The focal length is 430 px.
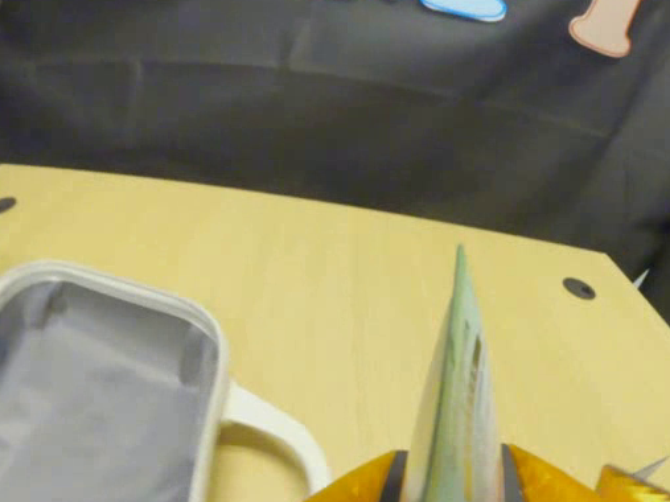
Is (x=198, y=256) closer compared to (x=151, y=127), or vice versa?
(x=198, y=256)

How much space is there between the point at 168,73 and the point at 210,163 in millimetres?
252

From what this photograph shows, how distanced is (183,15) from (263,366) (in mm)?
814

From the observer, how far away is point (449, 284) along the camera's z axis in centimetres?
55.2

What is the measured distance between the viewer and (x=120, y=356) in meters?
0.33

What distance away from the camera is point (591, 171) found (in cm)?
78.2

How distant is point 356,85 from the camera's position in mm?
775

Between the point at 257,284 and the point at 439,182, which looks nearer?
the point at 257,284

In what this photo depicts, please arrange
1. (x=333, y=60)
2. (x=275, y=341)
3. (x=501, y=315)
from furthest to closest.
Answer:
(x=333, y=60), (x=501, y=315), (x=275, y=341)

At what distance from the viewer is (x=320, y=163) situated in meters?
0.86

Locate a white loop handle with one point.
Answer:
(275, 431)

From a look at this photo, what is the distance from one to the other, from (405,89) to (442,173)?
21.5 cm

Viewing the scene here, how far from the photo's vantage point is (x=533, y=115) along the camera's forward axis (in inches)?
29.71

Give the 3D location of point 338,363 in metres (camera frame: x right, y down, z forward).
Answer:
(0.000, 0.122, 0.396)

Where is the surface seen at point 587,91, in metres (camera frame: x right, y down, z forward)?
(0.493, -0.392, 0.705)

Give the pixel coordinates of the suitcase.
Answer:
(70, 437)

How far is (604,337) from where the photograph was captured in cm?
48.4

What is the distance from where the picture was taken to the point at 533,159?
2.624 feet

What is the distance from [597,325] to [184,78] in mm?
933
